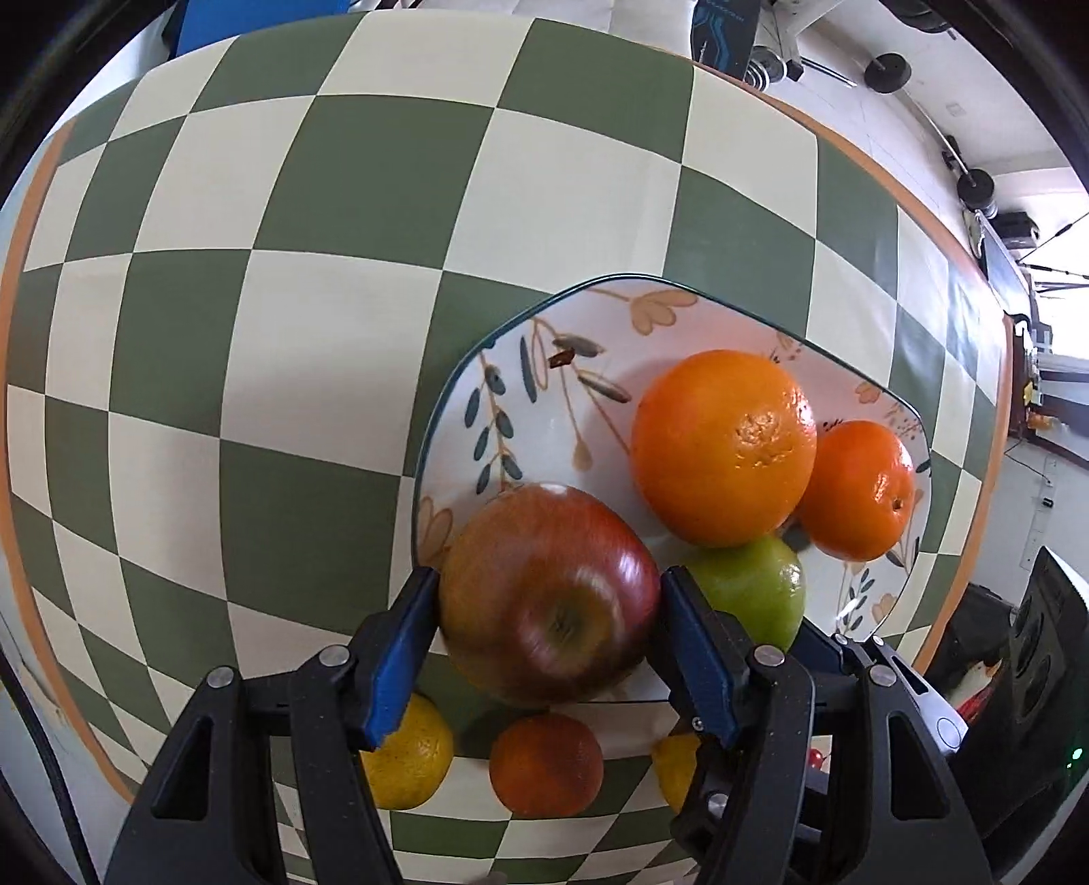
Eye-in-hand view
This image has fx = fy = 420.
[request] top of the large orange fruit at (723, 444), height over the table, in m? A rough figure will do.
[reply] 0.06
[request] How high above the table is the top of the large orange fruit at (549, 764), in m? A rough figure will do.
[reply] 0.05
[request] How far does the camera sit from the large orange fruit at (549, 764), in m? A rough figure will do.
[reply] 0.14
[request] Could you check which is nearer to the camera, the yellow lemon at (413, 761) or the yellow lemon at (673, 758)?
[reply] yellow lemon at (413, 761)
